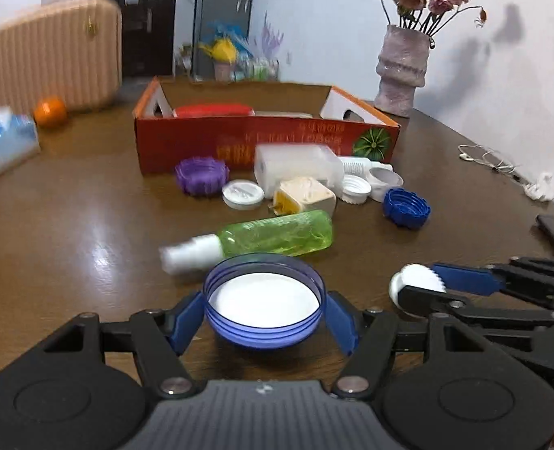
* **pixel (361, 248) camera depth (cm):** 26.2
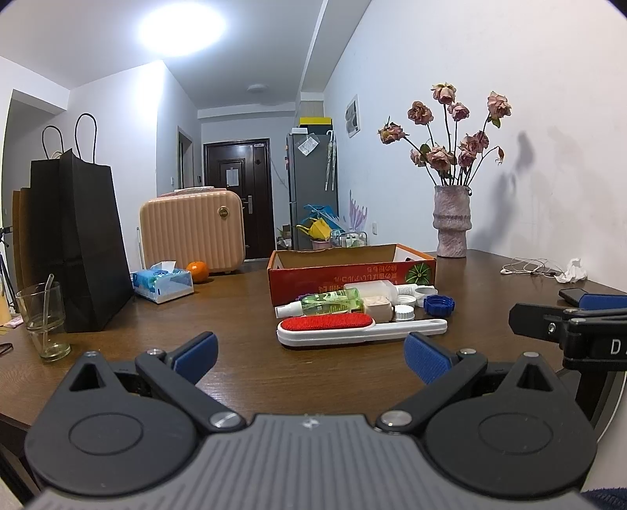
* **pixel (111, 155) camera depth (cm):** 241.3
